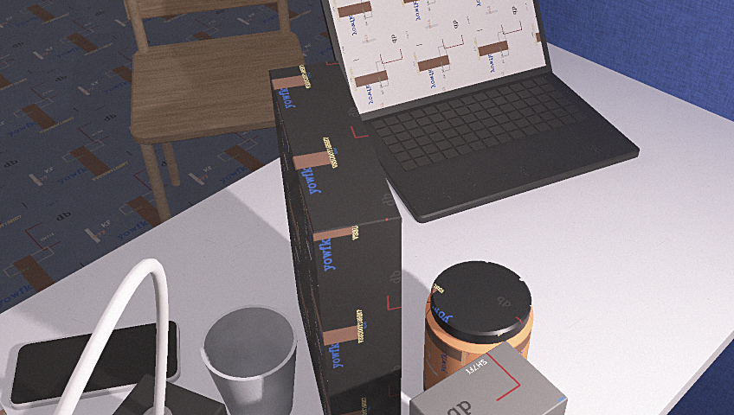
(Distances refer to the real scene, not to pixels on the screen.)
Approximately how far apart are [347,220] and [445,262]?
378 mm

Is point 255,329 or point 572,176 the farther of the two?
point 572,176

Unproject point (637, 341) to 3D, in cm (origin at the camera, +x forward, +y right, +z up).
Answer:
(76.3, 26.3, -13.1)

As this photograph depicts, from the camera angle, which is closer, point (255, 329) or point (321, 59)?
point (255, 329)

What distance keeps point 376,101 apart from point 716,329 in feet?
1.634

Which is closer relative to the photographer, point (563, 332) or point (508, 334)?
point (508, 334)

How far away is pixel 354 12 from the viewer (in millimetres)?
1018

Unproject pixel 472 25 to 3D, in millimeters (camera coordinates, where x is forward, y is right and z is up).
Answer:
(1070, 143, 249)

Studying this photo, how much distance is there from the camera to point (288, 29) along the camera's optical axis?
2123mm

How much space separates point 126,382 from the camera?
733 mm

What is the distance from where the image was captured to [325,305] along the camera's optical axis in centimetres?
52.8

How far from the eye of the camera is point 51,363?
75.2 cm

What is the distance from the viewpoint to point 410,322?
790 mm

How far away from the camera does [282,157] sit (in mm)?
647

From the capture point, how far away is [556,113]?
1033mm

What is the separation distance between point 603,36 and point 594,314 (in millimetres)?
491

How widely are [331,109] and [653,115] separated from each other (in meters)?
0.620

